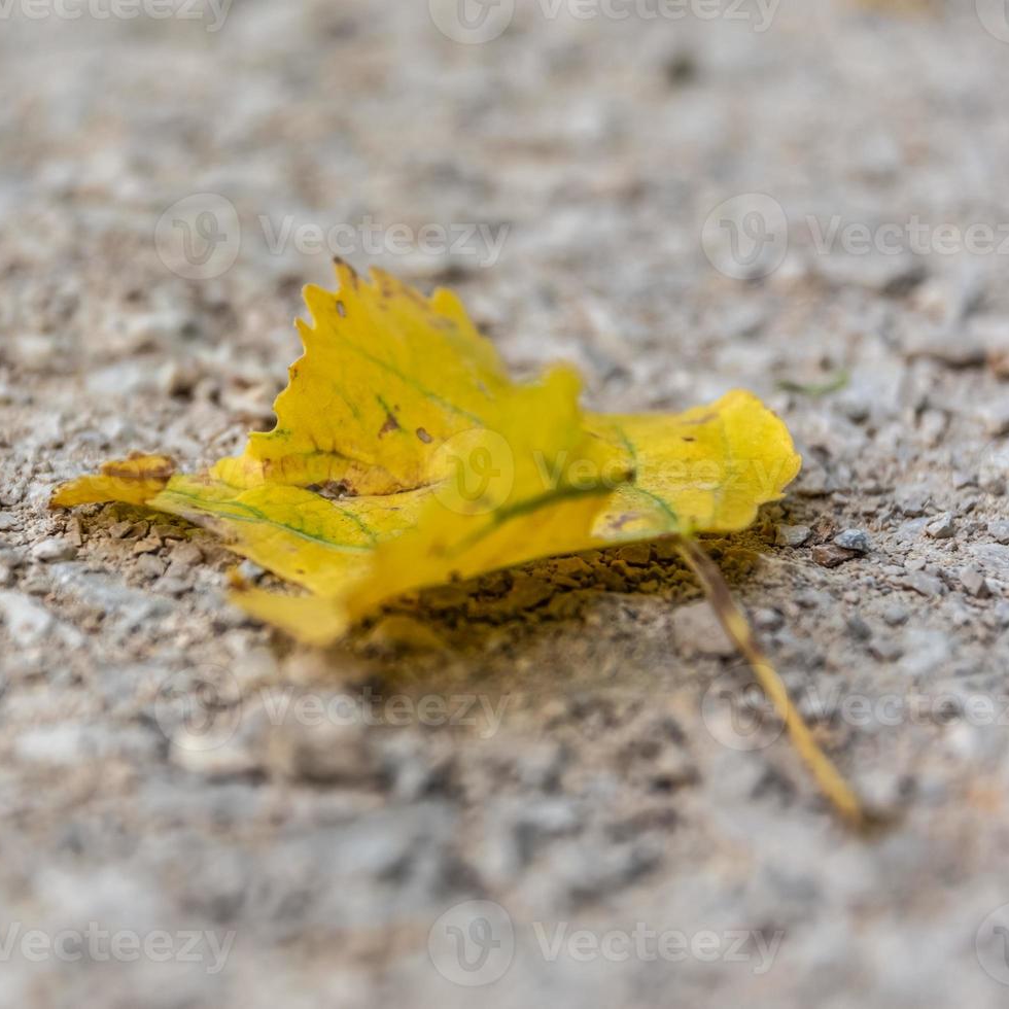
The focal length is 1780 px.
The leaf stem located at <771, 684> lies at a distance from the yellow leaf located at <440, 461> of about 3.4 cm.
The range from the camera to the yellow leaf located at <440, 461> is 15.4 cm.
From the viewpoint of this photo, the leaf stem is 13.9 cm away.
